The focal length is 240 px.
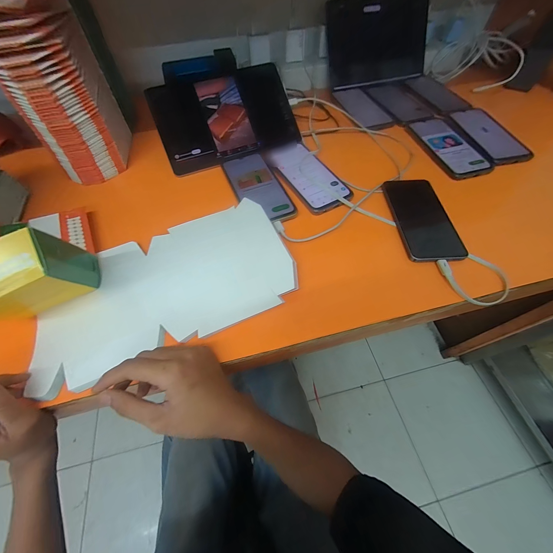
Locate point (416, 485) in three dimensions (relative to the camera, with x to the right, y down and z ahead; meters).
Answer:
(0.479, 0.717, 0.844)

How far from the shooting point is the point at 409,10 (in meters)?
0.536

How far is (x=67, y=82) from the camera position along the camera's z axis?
0.341 metres

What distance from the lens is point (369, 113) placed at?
52.5 cm

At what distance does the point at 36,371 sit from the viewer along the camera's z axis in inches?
10.61

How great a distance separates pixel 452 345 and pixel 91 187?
49.29 inches

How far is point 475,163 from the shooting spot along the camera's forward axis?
430 mm

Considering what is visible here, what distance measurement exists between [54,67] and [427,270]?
57.4 cm

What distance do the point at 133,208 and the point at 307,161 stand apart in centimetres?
31.6

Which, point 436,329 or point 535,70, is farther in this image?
point 436,329

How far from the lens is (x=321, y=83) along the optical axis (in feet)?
1.928

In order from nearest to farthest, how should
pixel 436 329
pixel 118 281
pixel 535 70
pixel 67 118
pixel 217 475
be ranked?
pixel 118 281, pixel 67 118, pixel 217 475, pixel 535 70, pixel 436 329

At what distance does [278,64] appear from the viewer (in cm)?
56.5

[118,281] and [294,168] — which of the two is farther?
[294,168]

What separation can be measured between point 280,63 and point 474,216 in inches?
39.15

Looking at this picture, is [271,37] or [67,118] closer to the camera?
[67,118]

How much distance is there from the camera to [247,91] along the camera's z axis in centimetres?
46.3

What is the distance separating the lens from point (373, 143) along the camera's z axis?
0.469 m

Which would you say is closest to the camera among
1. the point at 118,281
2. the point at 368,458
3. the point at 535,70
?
the point at 118,281

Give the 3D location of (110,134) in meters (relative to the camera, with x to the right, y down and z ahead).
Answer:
(-0.279, -0.240, 0.409)

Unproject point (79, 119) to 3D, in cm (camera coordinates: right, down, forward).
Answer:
(-30.0, -23.9, 36.9)

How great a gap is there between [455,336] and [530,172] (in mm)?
602

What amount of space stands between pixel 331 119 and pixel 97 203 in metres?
0.484
